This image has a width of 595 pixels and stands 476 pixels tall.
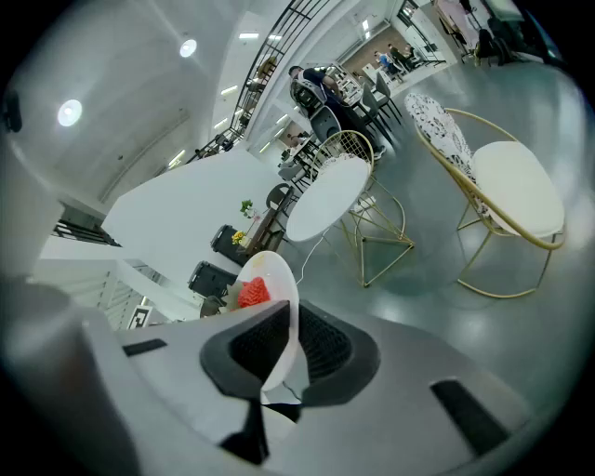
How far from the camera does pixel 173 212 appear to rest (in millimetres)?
2518

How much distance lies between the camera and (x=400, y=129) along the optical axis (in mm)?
1538

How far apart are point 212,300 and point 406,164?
3019 millimetres

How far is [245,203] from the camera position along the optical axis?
174.6 centimetres

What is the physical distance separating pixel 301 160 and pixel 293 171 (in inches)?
10.42

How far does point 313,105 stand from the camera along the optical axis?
4.144ft

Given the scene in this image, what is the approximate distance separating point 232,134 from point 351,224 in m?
6.816

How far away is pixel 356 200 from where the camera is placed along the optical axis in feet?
1.441

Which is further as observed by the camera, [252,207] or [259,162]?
[259,162]

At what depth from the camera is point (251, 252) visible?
5.297 ft

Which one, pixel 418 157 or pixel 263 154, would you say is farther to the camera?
pixel 263 154

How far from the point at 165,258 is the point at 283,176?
116.95 inches

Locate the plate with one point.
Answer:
(276, 279)

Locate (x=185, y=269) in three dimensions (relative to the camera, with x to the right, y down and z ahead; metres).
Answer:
(-2.331, 0.736, 2.479)

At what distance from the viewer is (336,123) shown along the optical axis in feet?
4.051

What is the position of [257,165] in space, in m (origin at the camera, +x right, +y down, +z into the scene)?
(-1.150, -2.006, 3.826)

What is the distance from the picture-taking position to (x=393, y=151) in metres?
1.429

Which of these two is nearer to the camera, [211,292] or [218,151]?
[211,292]
